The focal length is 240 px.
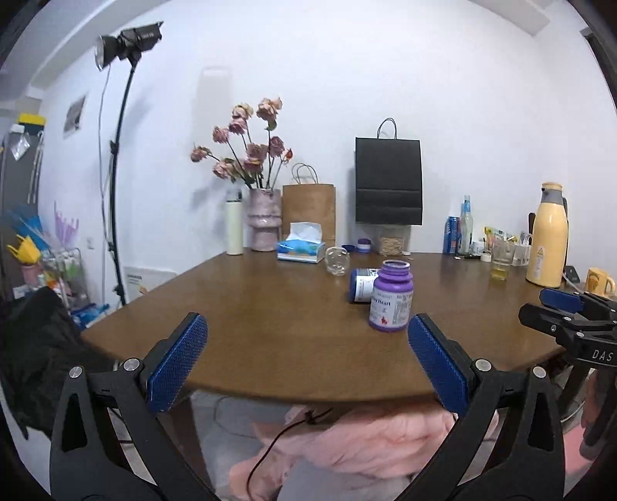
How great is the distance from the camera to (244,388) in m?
0.21

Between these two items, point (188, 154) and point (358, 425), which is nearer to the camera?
point (358, 425)

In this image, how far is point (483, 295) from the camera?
0.44 m

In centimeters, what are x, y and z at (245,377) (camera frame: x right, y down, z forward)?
(-6.7, 14.6, 22.6)

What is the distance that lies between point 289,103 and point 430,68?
0.72m

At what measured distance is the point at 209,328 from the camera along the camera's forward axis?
325mm

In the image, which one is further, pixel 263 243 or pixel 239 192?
pixel 263 243

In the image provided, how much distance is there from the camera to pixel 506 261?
0.51 metres

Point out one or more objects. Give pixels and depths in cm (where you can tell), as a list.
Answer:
- drinking glass [501, 261]
- purple bottle [391, 295]: 31.4 cm
- small clear glass cup [337, 260]
- blue bottle [363, 284]: 39.6 cm
- tissue box [301, 251]: 73.0 cm
- brown table [269, 332]: 33.0 cm

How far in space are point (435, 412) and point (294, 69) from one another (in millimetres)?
1220

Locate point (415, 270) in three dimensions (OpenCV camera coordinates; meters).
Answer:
(0.328, 0.076, 0.663)

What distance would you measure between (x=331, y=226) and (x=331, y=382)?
2.342 feet

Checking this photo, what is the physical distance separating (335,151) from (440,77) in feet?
2.27

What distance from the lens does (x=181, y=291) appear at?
0.45m

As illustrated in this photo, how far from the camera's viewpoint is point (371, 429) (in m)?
0.22

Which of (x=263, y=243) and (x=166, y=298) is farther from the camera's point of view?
(x=263, y=243)

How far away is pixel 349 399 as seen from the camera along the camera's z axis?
19.7cm

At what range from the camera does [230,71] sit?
2.873 ft
